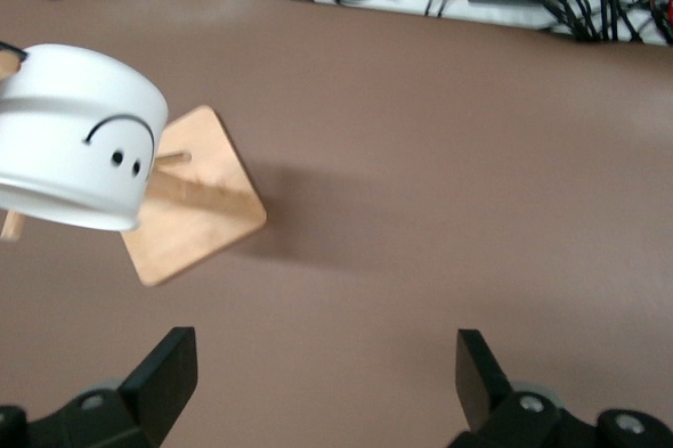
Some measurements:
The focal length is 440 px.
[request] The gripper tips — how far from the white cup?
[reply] Approximately 0.168 meters
